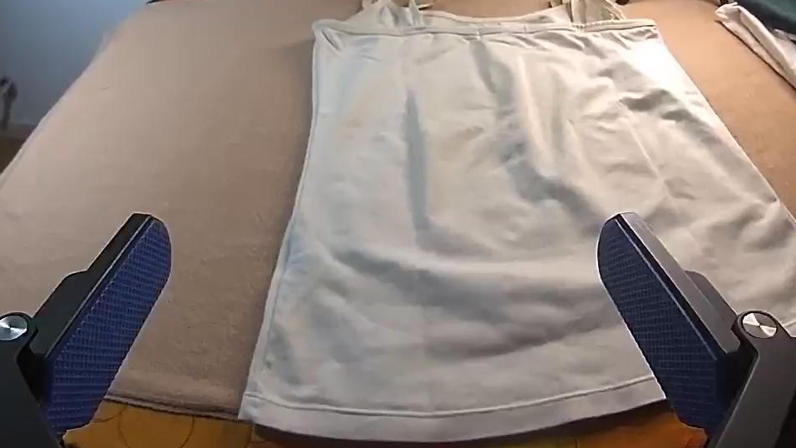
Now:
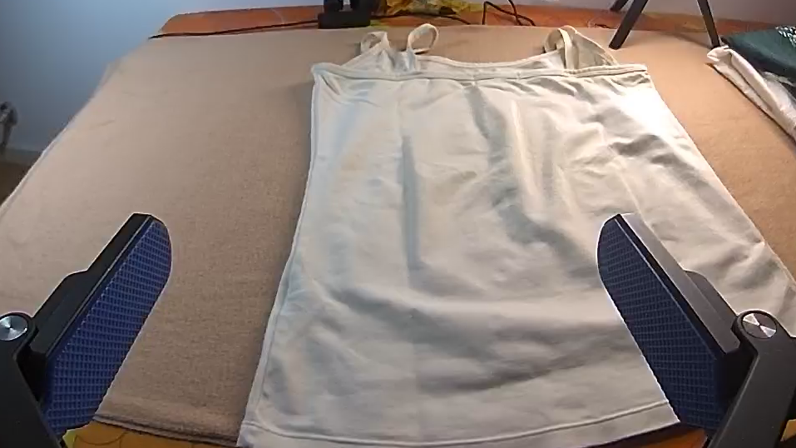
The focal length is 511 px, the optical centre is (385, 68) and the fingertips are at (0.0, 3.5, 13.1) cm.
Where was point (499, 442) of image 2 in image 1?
[513, 411]
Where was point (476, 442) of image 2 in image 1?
[488, 411]
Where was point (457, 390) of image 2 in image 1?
[468, 355]
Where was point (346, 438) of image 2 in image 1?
[352, 408]
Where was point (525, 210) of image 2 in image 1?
[535, 166]
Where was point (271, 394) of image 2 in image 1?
[274, 363]
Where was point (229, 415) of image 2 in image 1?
[231, 387]
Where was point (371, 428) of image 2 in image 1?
[379, 397]
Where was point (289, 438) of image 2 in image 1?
[294, 409]
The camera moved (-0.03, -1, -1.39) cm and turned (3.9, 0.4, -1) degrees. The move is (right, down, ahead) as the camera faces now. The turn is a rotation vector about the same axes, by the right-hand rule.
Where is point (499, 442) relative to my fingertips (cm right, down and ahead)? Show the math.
In image 1: (513, 411)
Lens distortion: too large to triangulate
Depth ≈ 21.3 cm
Right of the camera ≈ 6.1 cm
Down from the camera ≈ 19.9 cm
Offset = (right, down, depth) - fingertips = (6.1, 19.9, 21.3) - (0.0, 3.5, 13.1) = (6.1, 16.4, 8.2) cm
Between the fingers? no
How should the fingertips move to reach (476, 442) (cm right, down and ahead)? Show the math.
In image 1: (488, 411)
Lens distortion: too large to triangulate
Depth ≈ 21.5 cm
Right of the camera ≈ 4.8 cm
Down from the camera ≈ 19.9 cm
Offset = (right, down, depth) - fingertips = (4.8, 19.9, 21.5) - (0.0, 3.5, 13.1) = (4.8, 16.4, 8.4) cm
Between the fingers? no
